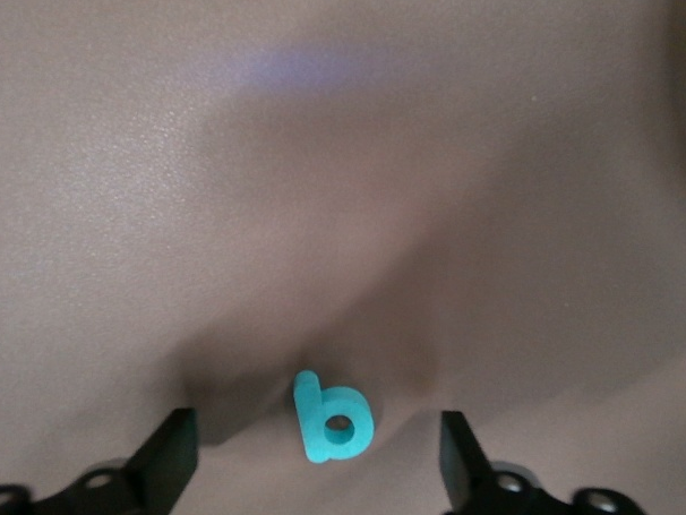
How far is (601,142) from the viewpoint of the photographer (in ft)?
0.444

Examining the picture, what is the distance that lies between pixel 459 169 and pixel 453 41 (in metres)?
0.037

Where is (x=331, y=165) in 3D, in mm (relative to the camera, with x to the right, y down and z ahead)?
(-4, -28, 134)

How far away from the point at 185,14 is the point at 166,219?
0.191 ft

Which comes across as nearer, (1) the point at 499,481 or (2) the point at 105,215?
(1) the point at 499,481

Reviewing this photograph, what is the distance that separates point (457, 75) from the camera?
5.07 inches

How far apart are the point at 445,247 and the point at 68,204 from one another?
0.386ft

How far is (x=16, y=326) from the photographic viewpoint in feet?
0.469

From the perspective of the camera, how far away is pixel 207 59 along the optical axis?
125 mm

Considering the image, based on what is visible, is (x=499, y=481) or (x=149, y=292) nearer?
(x=499, y=481)

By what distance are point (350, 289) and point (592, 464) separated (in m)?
0.120

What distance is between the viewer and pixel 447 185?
0.449ft

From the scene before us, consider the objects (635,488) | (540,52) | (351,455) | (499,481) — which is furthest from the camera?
(635,488)

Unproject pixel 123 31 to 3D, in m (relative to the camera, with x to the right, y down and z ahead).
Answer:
(-0.061, -0.063, 0.123)

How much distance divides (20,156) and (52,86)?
0.075 ft

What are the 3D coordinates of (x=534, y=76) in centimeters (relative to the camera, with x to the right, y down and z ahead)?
(5.7, -5.4, 13.0)

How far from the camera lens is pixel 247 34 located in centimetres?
12.4

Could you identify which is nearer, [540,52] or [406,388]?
[540,52]

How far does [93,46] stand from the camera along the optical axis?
0.123 meters

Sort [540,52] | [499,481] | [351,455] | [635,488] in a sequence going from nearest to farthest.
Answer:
[499,481] < [540,52] < [351,455] < [635,488]

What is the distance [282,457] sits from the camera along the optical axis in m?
0.159

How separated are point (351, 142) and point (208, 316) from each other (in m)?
0.072

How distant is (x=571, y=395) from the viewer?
15.8 cm
